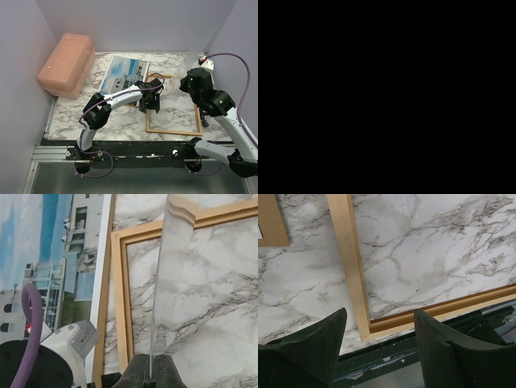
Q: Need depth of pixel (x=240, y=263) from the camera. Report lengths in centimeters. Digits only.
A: 47.4
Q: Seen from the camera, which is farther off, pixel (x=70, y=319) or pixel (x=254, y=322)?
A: pixel (x=70, y=319)
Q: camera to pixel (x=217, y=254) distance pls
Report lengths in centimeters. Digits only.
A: 49.2
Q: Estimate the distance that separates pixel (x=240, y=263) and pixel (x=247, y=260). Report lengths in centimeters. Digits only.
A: 1.2
